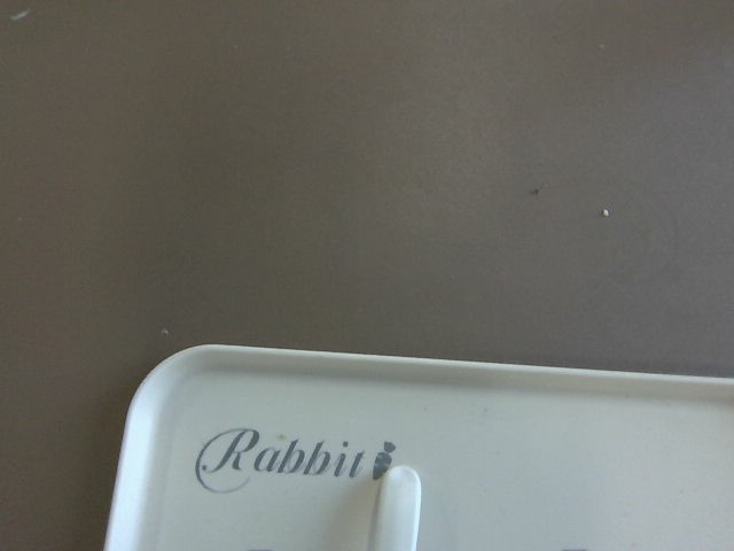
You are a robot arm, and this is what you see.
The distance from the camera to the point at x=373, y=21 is 30.2 cm.
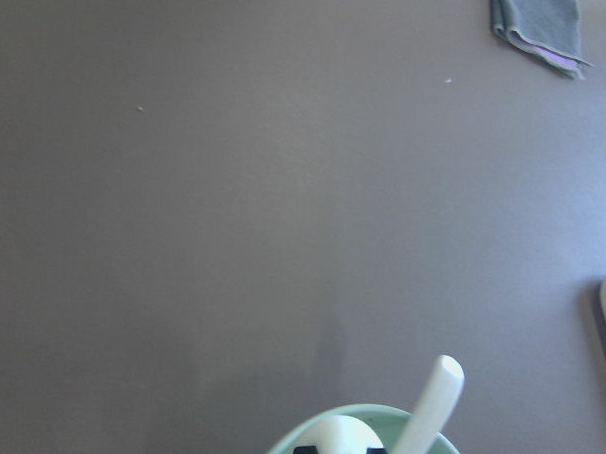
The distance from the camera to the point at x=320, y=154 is 34.1 cm.
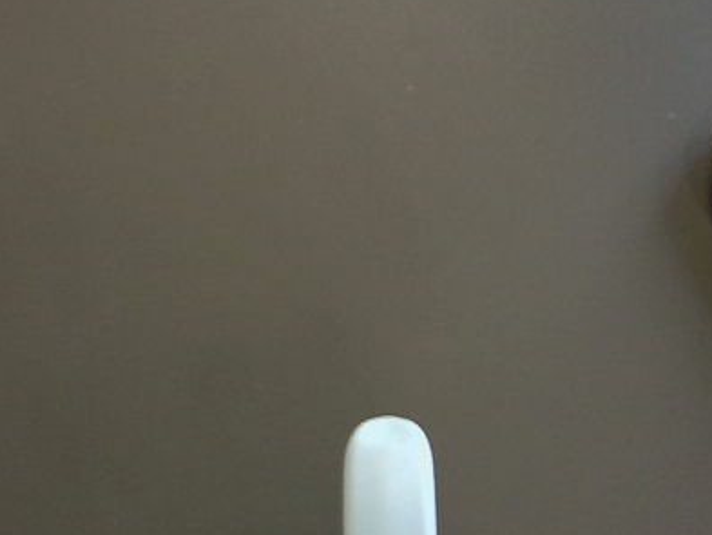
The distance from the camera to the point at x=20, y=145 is 32.5 cm.
